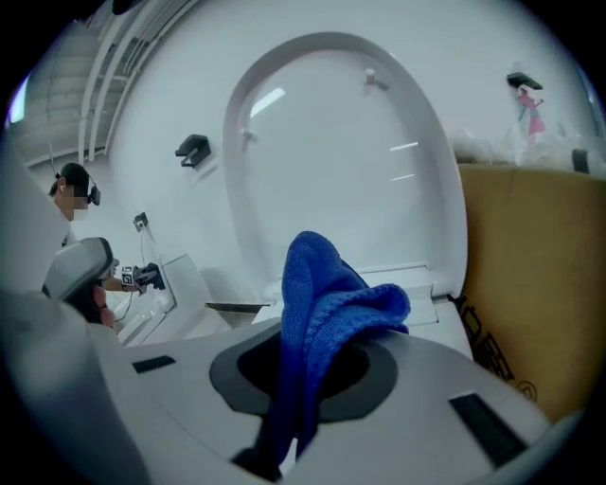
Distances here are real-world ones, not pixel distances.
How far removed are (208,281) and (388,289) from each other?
130.0 centimetres

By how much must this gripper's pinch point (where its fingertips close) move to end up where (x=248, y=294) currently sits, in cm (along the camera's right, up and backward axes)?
(-38.9, -29.7, -82.2)

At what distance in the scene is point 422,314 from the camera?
6.48 inches

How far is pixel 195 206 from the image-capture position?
74.1 centimetres

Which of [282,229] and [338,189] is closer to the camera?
[338,189]

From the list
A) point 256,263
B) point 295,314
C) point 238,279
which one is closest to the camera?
point 295,314

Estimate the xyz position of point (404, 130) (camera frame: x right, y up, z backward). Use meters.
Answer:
(0.150, 0.172, -0.155)

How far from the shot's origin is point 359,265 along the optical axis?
0.247m

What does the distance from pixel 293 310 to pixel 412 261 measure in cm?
23.2

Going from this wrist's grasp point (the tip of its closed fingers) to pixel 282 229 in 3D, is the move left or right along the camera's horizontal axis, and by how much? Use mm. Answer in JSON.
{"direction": "left", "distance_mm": 40}

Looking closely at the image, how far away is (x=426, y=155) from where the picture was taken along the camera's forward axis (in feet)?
0.507

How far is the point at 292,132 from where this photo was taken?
22.4cm

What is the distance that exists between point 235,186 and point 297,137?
6.43 inches

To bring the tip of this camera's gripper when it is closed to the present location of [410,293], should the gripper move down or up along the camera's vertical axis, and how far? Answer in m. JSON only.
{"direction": "down", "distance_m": 0.024}

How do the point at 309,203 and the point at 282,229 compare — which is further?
the point at 282,229

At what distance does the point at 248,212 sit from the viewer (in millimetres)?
300

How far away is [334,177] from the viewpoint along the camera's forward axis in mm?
224

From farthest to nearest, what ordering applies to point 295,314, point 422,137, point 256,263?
point 256,263 > point 422,137 > point 295,314

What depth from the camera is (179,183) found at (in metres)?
0.706

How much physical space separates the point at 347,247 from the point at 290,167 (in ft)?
0.595

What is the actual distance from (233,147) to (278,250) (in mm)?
253

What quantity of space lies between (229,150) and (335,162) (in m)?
0.229

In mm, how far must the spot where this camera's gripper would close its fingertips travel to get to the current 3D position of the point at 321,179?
210

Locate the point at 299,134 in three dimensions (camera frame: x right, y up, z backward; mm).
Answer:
(-10, 199, -220)

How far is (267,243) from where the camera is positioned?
313mm

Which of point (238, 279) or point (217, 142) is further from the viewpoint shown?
point (238, 279)

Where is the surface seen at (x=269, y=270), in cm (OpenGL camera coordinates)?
(-8.5, -6.2, -32.8)
